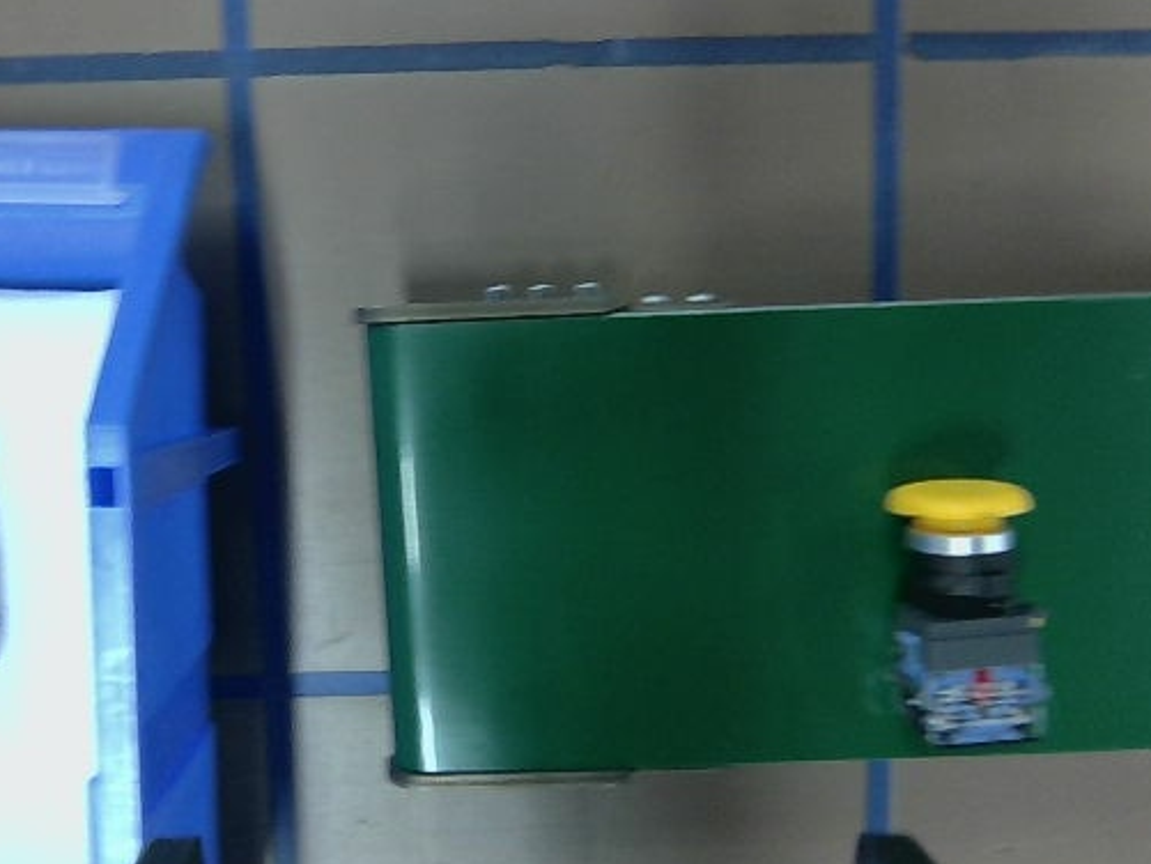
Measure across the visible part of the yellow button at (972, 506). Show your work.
Actual size ≈ 4.5 cm
Endpoints: (885, 506), (1034, 506)
Size in pixels = 1034 - 885 = 149 px
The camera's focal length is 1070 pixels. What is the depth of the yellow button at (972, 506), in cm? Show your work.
Depth = focal length * actual size / size in pixels = 1070 * 4.5 / 149 = 32.3 cm
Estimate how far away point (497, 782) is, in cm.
35.5
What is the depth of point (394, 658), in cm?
35.2
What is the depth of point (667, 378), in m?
0.338
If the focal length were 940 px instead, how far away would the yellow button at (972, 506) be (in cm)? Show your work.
Depth = focal length * actual size / size in pixels = 940 * 4.5 / 149 = 28.4 cm
